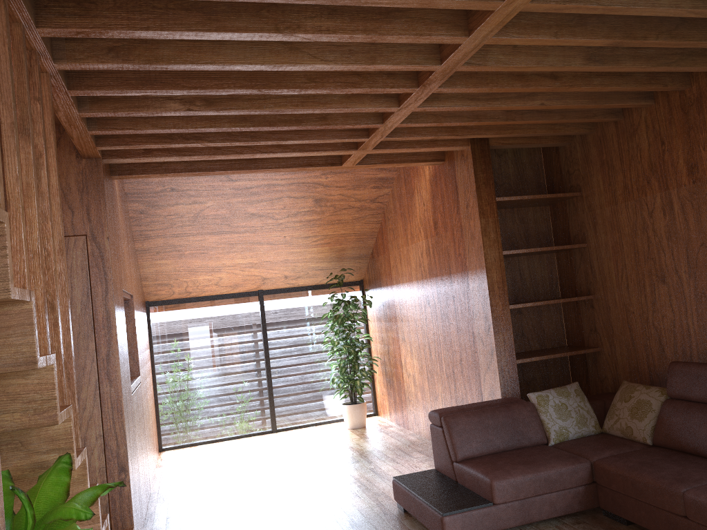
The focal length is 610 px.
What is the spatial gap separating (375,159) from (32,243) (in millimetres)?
2936

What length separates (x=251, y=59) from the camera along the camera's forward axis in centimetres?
248

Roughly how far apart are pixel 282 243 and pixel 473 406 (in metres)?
2.95

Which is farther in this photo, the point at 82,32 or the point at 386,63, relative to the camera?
the point at 386,63

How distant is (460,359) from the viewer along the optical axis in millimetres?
4734

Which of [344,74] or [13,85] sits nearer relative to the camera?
[13,85]

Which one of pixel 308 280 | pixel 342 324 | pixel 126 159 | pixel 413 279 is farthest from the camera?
pixel 308 280

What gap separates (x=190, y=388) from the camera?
6.47 meters

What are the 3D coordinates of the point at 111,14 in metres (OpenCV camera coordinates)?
(-0.85, -0.86, 2.07)

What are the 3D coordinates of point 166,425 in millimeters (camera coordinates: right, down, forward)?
(-2049, 1634, 6373)

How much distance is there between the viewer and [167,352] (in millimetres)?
6436

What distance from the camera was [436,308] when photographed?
509 centimetres

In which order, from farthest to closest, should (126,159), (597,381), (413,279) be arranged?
(413,279) > (597,381) > (126,159)

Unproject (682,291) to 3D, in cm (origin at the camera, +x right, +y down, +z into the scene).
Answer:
(190, 14, 365)

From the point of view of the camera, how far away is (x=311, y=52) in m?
2.55

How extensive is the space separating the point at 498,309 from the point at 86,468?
2829 millimetres

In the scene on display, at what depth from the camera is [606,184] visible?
13.8 ft

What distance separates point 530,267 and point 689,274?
134 cm

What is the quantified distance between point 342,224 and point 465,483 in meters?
3.23

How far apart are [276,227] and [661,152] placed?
3462 mm

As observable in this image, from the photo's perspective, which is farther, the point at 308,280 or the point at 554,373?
the point at 308,280

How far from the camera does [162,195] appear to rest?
5211mm

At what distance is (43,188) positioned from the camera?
6.95 feet
